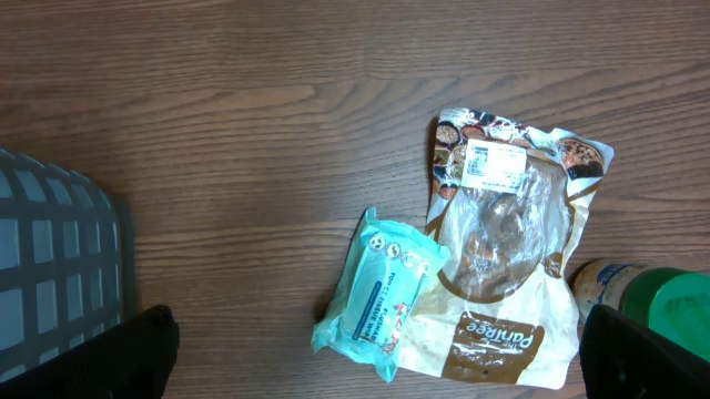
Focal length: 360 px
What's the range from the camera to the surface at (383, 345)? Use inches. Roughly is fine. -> around 11 inches
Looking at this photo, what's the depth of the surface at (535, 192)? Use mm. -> around 298 millimeters
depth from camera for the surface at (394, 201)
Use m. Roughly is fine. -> around 0.32 meters
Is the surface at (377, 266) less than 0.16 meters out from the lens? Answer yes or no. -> no
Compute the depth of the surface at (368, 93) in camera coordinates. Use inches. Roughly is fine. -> around 13 inches
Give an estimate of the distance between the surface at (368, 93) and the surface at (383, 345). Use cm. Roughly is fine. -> around 21 centimeters
